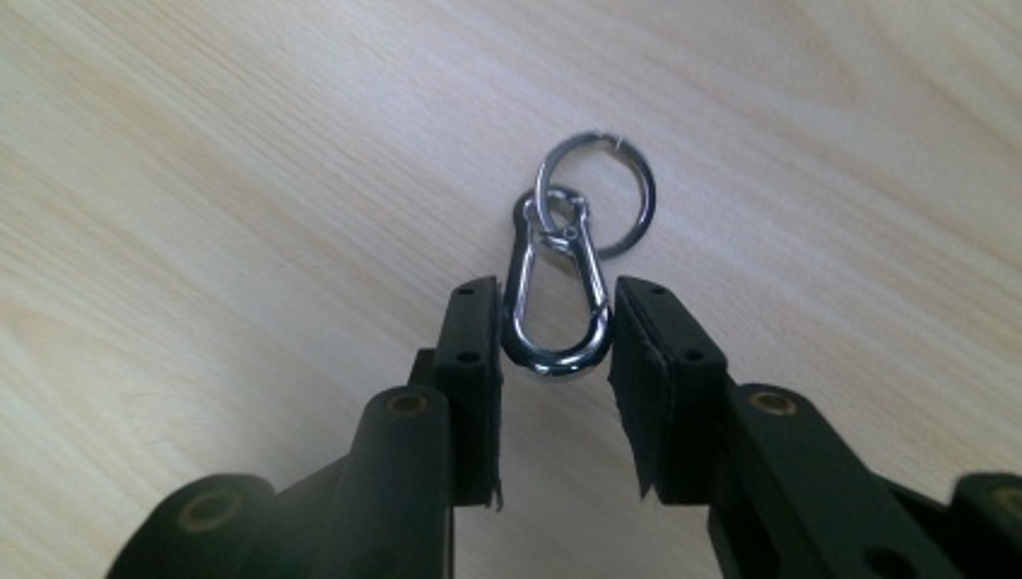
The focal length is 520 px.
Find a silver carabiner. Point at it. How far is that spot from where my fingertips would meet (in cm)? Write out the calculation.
Where the fingertips would meet: pixel (551, 329), depth ≈ 11.2 cm
Silver carabiner: pixel (555, 365), depth ≈ 9.9 cm
Forward = object depth − fingertip depth = 9.9 − 11.2 = -1.3 cm
Right of the fingertips ≈ 0.0 cm
Down from the fingertips ≈ 0.6 cm
Total distance = √(forward² + right² + down²) = √((-1.3)² + 0.0² + 0.6²) = 1.4 cm
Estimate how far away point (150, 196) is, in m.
0.134
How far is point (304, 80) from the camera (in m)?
0.131
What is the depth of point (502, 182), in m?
0.130
